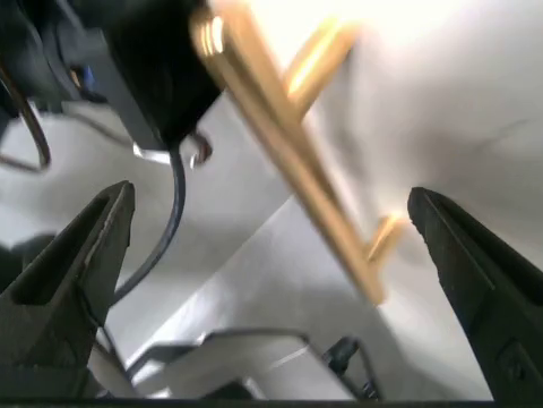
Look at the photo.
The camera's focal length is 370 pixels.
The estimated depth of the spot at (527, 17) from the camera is 4 inches.
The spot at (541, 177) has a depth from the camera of 5 inches.
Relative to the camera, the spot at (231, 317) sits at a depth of 34 inches.
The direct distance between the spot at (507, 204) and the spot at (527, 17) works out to 3 inches.
